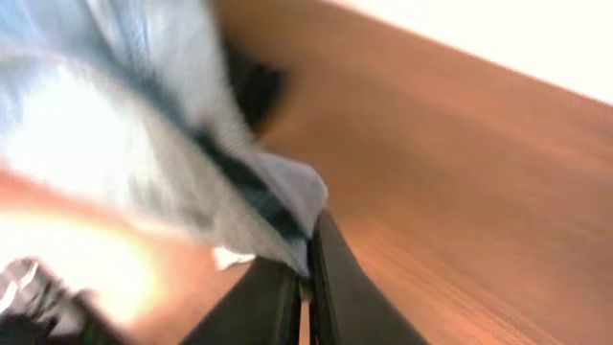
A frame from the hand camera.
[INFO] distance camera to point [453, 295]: 41 cm
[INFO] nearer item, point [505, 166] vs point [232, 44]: point [505, 166]
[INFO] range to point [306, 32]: 67 cm
